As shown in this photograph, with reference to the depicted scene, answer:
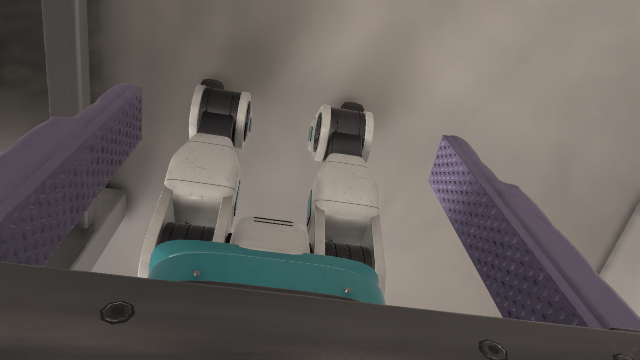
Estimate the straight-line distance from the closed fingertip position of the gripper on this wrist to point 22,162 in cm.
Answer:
10.9

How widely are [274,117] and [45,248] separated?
132.1 centimetres

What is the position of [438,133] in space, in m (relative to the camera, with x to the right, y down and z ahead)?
(0.370, -0.145, 1.475)

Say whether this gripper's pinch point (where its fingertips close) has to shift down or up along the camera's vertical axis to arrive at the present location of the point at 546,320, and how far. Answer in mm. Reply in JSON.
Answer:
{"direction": "down", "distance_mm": 55}

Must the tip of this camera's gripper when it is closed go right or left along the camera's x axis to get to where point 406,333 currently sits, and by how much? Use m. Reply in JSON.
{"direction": "right", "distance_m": 0.025}

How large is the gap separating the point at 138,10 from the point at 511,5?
1.022 metres

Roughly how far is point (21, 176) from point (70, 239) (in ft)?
4.202

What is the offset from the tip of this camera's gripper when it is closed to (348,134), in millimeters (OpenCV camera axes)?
(69, -73, 747)

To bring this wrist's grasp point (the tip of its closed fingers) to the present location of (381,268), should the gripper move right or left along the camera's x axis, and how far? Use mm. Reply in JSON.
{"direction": "right", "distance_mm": 110}

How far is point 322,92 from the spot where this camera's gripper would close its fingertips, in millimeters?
1216

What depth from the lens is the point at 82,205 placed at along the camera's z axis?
0.146 metres

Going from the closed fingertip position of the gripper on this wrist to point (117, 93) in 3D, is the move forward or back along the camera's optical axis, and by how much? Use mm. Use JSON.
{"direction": "back", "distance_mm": 28}

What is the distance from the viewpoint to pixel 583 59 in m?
1.389

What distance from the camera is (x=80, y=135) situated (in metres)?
0.143

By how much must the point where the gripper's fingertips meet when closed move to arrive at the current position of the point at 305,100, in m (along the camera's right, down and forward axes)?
(-0.032, -0.218, 1.201)

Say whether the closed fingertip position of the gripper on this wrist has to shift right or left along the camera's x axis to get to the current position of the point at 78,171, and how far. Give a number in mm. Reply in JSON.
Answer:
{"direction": "left", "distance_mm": 59}

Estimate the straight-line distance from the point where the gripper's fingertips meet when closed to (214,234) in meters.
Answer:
0.566

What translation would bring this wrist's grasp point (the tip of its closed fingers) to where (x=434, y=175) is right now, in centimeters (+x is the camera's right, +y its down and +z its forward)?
(6.2, 1.7, 0.3)

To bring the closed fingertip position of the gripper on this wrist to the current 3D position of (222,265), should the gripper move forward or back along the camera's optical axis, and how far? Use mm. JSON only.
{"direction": "forward", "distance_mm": 286}

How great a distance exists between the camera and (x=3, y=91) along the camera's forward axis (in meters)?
1.356
